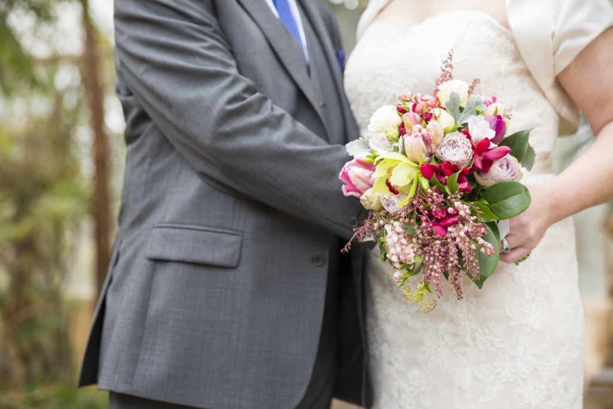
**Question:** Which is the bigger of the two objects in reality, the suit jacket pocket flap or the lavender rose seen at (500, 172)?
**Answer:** The suit jacket pocket flap is larger.

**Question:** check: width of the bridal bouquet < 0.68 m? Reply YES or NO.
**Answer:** YES

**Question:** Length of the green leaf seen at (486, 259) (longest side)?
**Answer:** About 0.099 m, I think.

